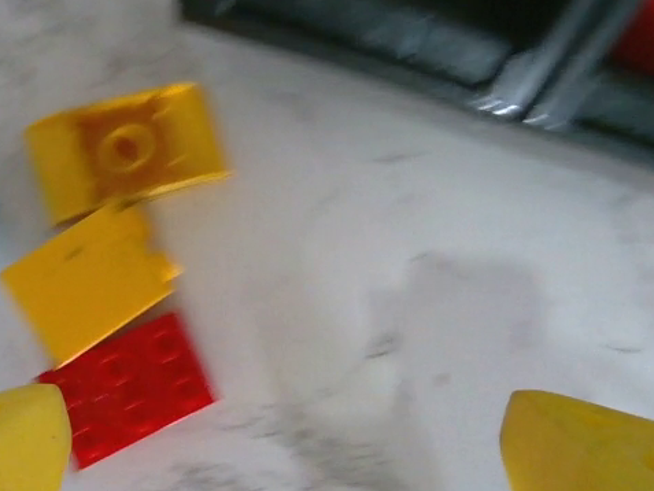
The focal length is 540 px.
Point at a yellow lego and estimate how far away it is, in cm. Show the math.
Position in the image: (146, 144)
Opposite edges: (38, 173), (212, 125)
Span in pixels = sqrt((212 - 38)^2 + (173 - 125)^2) = 180 px
Actual span: about 5.7 cm
Depth = focal length * actual span / span in pixels = 540 * 5.7 / 180 = 17.1 cm
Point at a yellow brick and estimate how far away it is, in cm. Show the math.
Position in the image: (96, 274)
Opposite edges: (29, 320), (149, 242)
Span in pixels = sqrt((149 - 29)^2 + (320 - 242)^2) = 143 px
Actual span: about 4.0 cm
Depth = focal length * actual span / span in pixels = 540 * 4.0 / 143 = 15.1 cm
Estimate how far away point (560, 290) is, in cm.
21.9
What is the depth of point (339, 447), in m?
0.197
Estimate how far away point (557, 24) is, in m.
0.161
